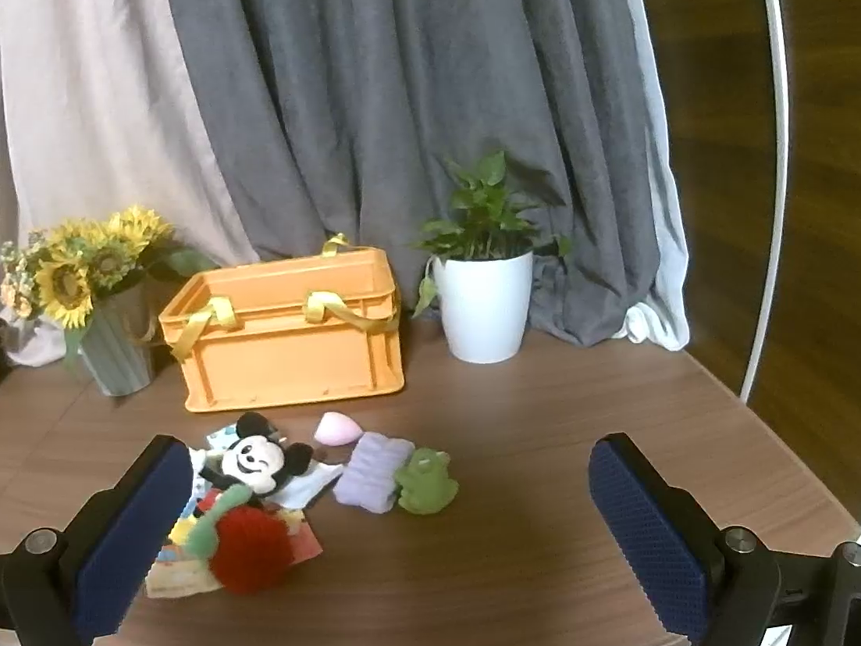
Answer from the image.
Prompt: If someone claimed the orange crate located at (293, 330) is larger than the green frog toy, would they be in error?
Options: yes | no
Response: no

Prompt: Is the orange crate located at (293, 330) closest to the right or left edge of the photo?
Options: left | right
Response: left

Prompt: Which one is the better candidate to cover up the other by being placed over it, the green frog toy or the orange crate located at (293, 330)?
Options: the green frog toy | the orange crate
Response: the orange crate

